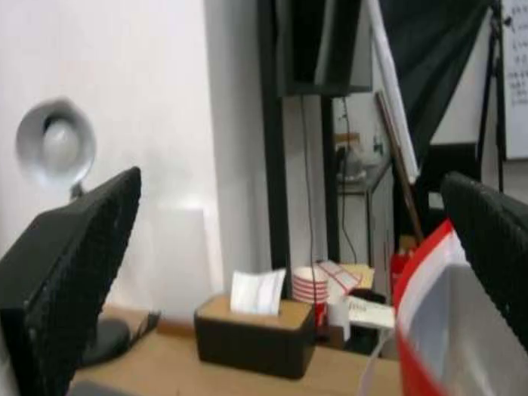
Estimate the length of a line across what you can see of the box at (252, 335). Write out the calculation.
True span ≈ 23.8 cm
Opposite edges: (195, 331), (314, 341)
Apparent span = √((314 - 195)² + (341 - 331)²) = 119 px
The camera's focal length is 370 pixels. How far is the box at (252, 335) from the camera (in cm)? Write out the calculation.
Depth = focal length × true span / apparent span = 370 × 23.8 / 119 = 74.0 cm
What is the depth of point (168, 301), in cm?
87.9
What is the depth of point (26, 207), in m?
1.12
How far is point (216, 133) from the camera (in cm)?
82.6
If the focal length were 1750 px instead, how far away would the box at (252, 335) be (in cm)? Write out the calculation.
Depth = focal length × true span / apparent span = 1750 × 23.8 / 119 = 350.0 cm
